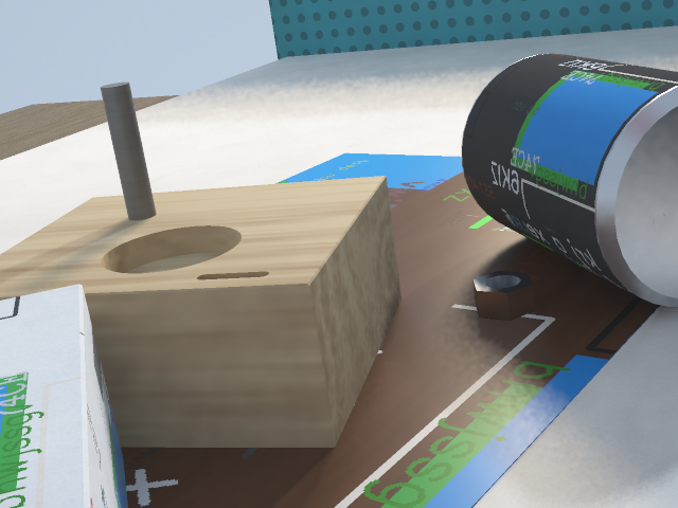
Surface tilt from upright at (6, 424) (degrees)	90
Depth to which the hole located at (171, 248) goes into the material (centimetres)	0.9
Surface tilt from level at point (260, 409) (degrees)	90
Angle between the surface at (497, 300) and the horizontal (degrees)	90
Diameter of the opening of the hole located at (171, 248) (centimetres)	4.3
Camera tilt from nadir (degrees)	72
